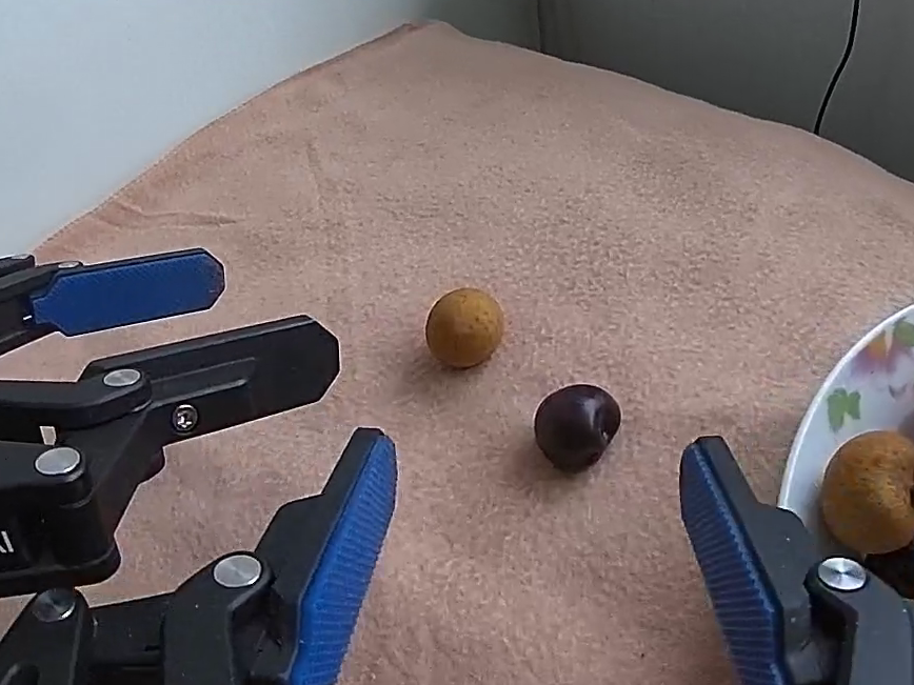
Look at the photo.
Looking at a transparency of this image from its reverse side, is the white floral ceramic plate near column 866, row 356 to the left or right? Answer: left
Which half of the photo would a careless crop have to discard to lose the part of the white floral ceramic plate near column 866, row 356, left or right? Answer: right
